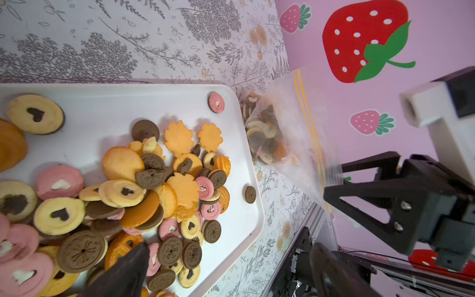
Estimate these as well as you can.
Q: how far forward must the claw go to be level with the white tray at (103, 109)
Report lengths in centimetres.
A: 11.5
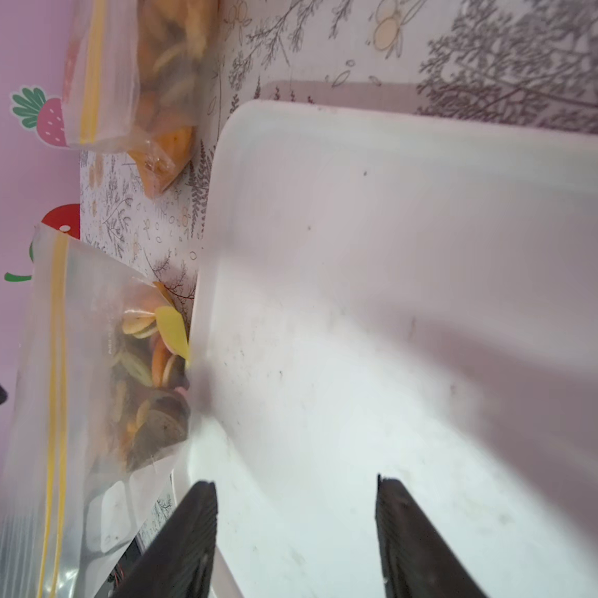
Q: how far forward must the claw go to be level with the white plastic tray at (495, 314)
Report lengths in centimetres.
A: 2.7
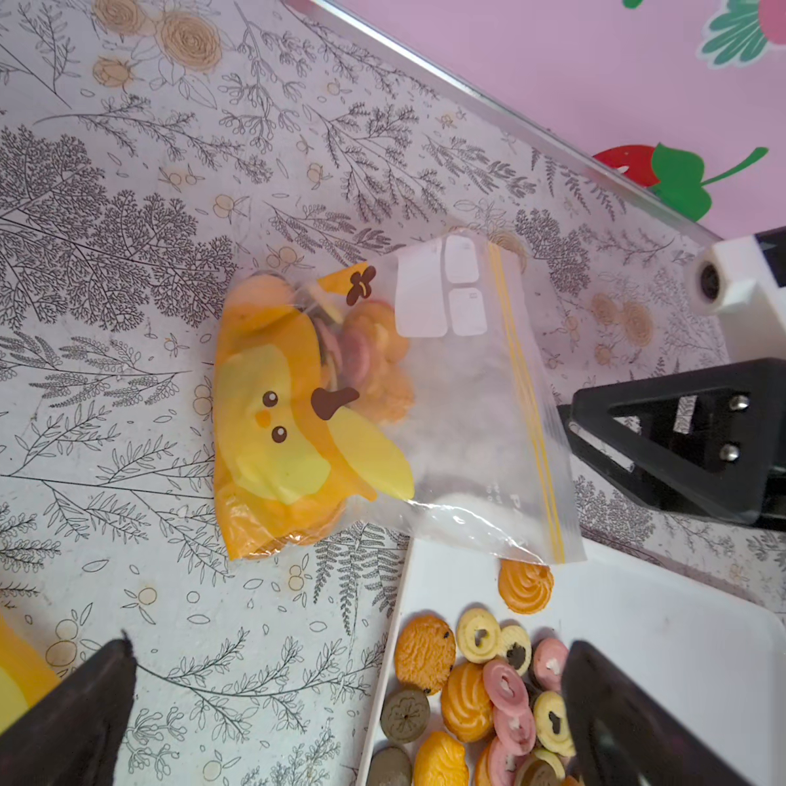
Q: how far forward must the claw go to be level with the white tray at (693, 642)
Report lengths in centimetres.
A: 17.0
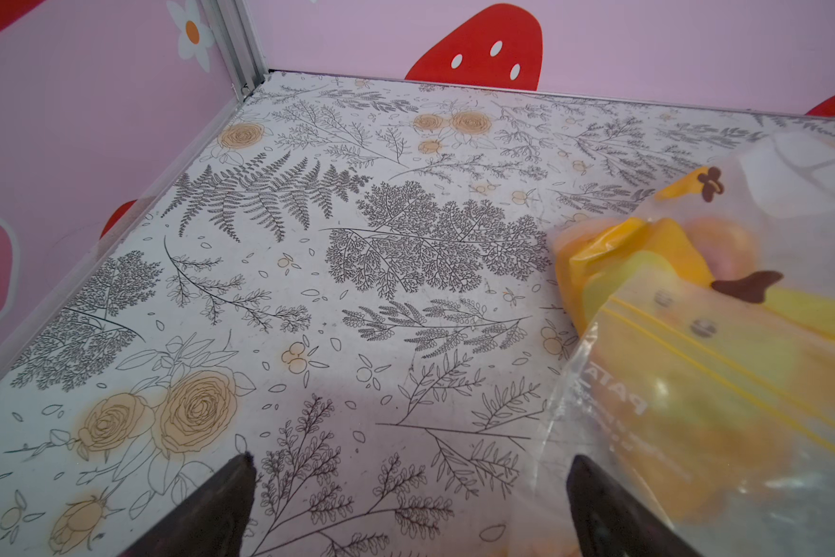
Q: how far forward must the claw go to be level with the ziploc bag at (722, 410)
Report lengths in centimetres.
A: 2.5
